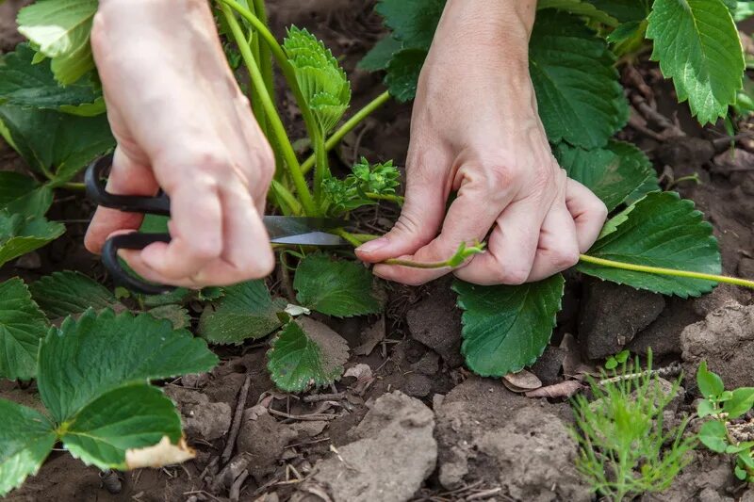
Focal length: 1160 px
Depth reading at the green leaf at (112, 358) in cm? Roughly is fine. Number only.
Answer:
64
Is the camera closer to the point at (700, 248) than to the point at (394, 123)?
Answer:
yes
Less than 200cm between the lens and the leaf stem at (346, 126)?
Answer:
yes
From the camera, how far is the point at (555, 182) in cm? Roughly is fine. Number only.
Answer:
68
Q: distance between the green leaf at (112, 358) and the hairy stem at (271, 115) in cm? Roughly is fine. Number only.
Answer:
17
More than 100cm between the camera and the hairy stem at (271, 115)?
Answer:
no
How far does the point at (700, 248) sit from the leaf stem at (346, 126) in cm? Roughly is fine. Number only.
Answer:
24
